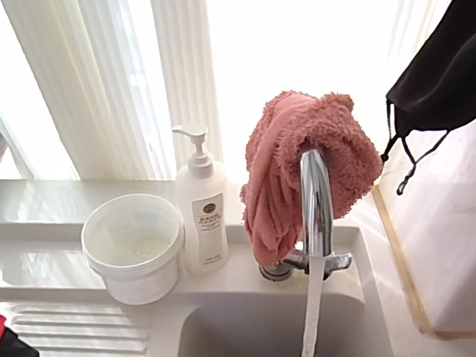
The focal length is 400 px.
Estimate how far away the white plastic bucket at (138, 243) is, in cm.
53.9
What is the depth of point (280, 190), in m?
0.31
